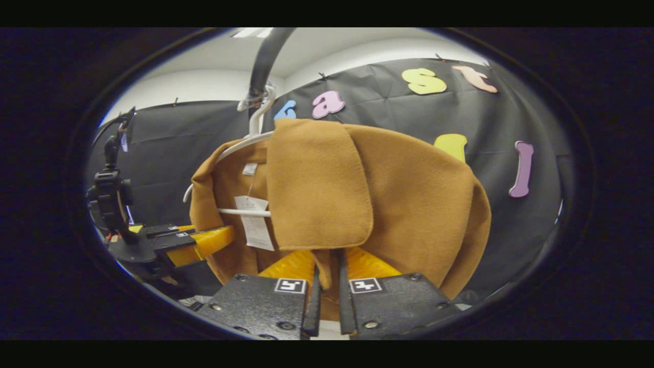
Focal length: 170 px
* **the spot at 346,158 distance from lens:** 4 inches
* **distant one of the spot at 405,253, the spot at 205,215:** the spot at 205,215
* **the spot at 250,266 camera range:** 8 inches
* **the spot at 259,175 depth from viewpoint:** 8 inches
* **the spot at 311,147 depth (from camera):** 4 inches
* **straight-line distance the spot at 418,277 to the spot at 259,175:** 8 inches
